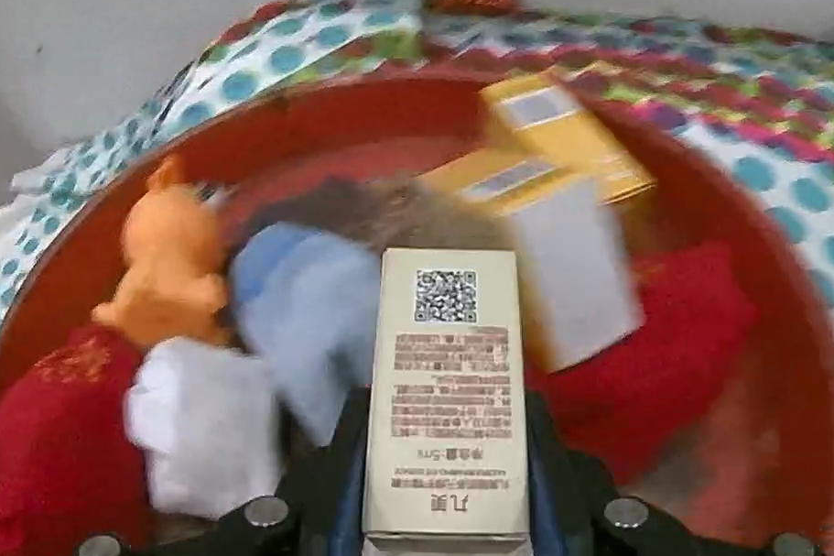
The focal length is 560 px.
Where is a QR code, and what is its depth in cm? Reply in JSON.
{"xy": [446, 297], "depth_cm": 11.2}
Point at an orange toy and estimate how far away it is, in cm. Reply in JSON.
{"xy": [170, 263], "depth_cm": 19.0}
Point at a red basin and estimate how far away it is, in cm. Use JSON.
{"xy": [809, 354], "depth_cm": 16.4}
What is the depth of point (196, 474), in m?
0.147
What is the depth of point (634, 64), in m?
0.349
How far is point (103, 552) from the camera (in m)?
0.061
